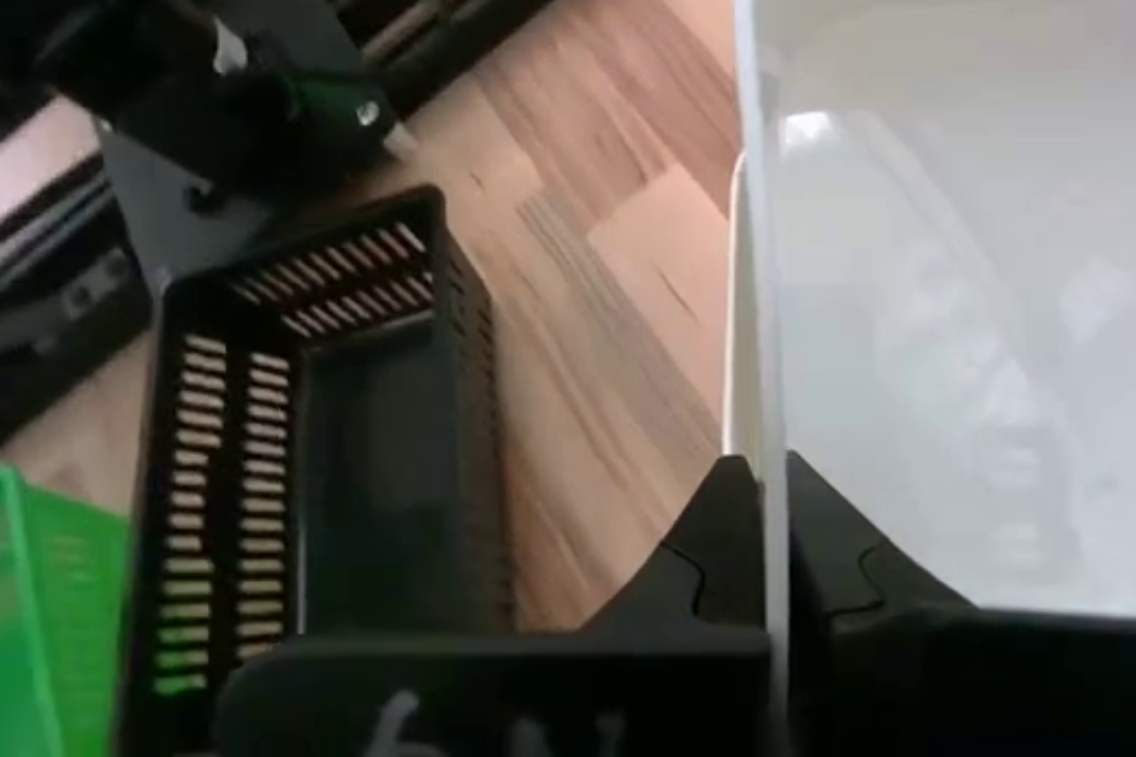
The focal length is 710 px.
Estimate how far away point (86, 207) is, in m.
0.346
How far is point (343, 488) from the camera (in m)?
0.265
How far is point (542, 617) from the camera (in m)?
0.231
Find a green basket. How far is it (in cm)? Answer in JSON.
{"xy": [42, 545], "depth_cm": 23.4}
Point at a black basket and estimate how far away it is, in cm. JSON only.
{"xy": [321, 494], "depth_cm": 26.7}
